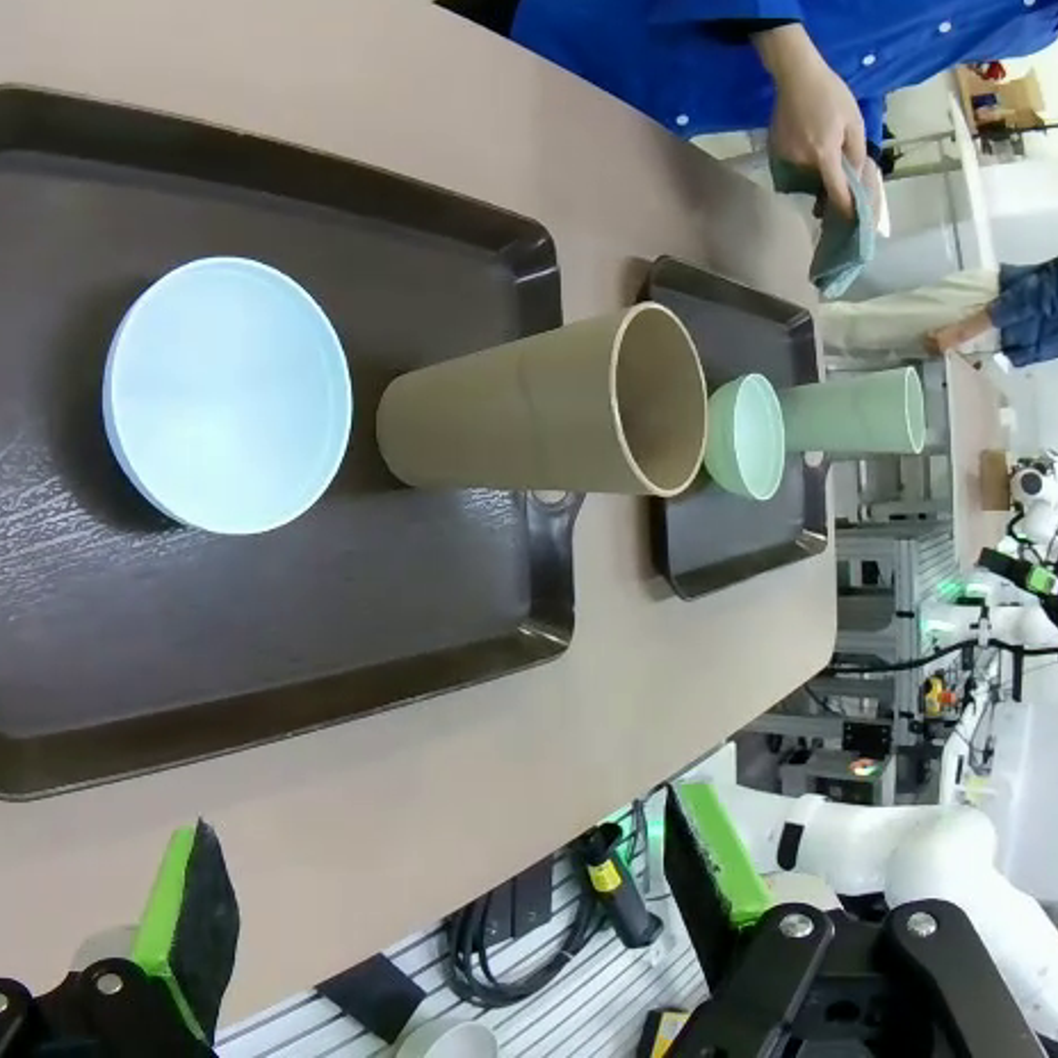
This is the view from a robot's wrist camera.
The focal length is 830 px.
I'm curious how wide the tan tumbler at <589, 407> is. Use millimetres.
approximately 71mm
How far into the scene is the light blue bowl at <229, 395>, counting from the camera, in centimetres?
approximately 34.5cm
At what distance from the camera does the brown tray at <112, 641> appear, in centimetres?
approximately 32.8cm
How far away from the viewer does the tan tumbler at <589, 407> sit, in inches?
approximately 13.3in
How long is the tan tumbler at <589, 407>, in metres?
approximately 0.170m
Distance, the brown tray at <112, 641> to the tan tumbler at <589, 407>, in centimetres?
approximately 22.8cm
